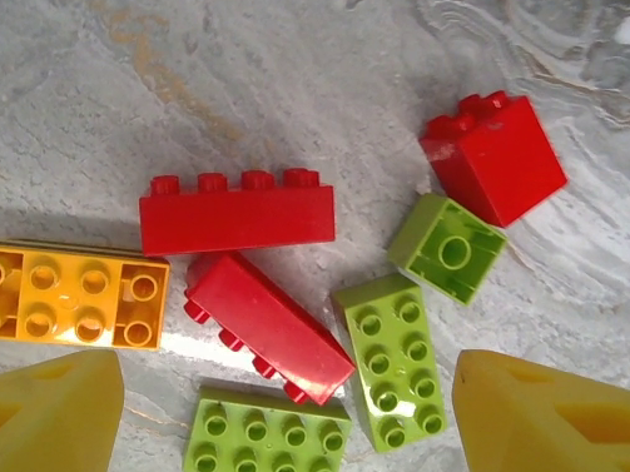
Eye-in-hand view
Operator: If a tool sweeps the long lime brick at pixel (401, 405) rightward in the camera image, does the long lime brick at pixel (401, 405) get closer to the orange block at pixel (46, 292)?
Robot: No.
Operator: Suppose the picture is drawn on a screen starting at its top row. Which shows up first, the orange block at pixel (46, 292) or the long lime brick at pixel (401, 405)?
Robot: The orange block.
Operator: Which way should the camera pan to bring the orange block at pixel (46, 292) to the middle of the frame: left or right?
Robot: Left.
